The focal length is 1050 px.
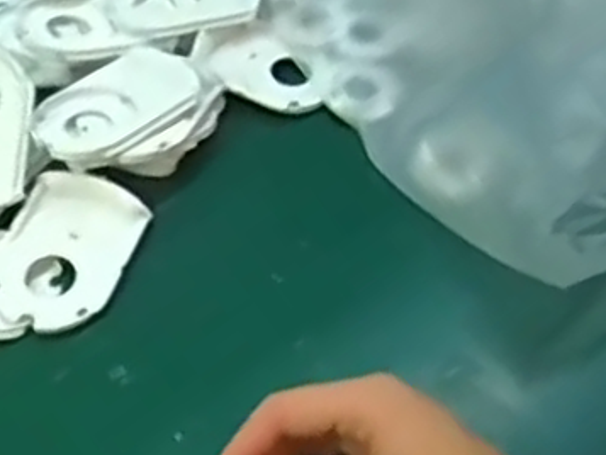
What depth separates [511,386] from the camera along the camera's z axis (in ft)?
1.579

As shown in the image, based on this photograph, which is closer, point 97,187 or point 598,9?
point 598,9

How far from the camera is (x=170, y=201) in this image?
563 millimetres

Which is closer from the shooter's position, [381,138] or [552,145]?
[552,145]

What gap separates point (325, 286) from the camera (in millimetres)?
523

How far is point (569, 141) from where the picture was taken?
0.463 m

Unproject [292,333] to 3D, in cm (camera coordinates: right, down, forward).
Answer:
(-0.4, 5.1, 51.0)

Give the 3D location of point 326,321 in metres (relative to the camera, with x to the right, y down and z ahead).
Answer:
(0.012, 0.045, 0.510)

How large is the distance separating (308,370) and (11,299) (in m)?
0.145

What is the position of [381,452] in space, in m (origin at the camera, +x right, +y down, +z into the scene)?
(0.030, 0.085, 0.398)

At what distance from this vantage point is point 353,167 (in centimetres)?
56.2

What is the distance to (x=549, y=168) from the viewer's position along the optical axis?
46.6 cm

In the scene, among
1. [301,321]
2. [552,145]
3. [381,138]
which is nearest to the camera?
[552,145]

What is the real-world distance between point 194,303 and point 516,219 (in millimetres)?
166

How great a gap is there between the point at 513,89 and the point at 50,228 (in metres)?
0.238

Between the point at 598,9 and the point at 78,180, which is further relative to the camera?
the point at 78,180

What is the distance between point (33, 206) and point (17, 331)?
0.216ft

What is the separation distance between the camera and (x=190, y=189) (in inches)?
22.32

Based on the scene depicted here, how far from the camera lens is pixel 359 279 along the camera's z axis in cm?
52.1

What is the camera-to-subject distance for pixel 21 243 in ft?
1.755

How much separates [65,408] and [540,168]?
0.790 feet

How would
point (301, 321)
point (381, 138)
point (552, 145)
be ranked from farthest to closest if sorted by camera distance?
point (381, 138) → point (301, 321) → point (552, 145)

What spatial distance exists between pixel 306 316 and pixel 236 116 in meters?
0.140
